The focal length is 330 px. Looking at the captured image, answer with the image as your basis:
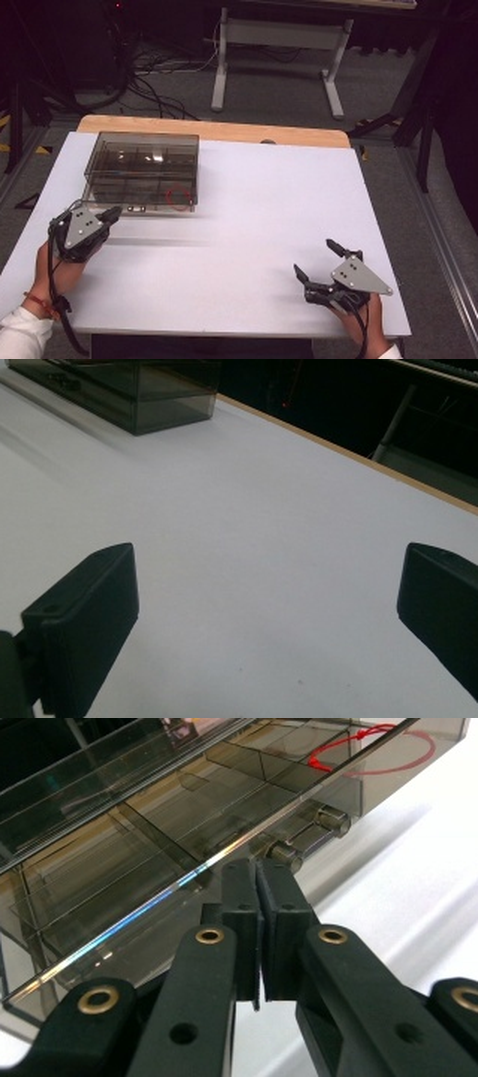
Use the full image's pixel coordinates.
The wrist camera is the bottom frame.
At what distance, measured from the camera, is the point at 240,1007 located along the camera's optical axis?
17.4cm

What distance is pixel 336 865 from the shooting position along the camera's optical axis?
0.23 meters

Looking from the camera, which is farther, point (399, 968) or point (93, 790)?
point (93, 790)

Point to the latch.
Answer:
(307,836)

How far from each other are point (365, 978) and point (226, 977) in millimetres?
26

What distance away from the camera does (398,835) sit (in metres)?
0.23

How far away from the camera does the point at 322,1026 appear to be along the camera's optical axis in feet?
0.24

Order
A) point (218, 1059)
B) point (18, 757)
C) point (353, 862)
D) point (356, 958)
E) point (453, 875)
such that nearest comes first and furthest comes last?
point (218, 1059), point (356, 958), point (453, 875), point (353, 862), point (18, 757)

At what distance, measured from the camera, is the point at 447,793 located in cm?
25.2

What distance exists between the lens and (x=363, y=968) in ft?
0.21

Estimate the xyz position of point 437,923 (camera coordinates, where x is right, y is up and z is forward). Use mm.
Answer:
(107, -14, 177)

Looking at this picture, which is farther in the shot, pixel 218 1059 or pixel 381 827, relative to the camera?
pixel 381 827

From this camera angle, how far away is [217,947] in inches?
2.80

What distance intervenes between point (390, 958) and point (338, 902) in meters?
0.05

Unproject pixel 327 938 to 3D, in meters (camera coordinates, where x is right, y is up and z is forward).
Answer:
(0.021, -0.010, 0.078)

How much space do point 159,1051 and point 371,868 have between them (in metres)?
0.20

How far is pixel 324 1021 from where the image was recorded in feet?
0.24

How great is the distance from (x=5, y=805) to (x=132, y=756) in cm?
9.5
